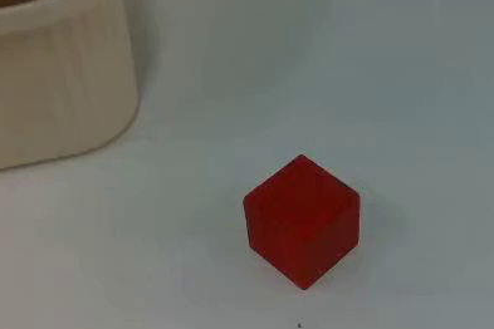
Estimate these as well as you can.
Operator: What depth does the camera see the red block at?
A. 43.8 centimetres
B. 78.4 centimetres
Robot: A. 43.8 centimetres
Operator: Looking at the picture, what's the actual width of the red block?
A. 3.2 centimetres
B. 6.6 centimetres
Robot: B. 6.6 centimetres
